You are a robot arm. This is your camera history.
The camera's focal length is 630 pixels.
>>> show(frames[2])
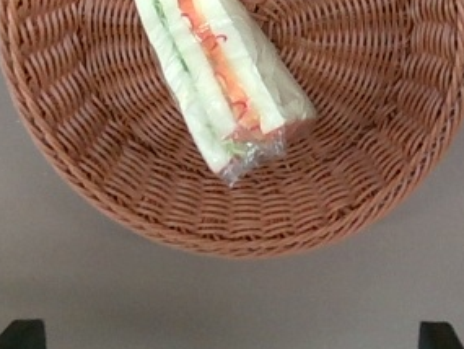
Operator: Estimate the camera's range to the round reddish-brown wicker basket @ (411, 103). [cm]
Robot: 40.7 cm
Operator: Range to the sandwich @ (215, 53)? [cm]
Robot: 33.9 cm
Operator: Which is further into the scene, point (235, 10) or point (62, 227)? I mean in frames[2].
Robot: Point (62, 227)
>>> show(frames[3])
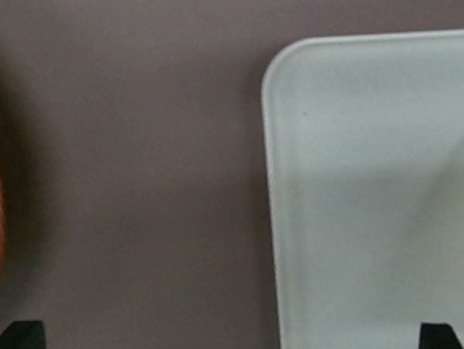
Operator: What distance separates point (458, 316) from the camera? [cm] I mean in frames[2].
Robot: 50.8 cm
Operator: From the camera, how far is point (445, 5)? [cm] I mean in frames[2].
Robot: 36.2 cm
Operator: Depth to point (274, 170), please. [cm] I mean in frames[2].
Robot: 45.3 cm
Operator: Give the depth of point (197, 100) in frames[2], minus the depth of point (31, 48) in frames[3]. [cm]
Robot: -5.8 cm
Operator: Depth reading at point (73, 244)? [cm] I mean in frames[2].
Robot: 51.0 cm
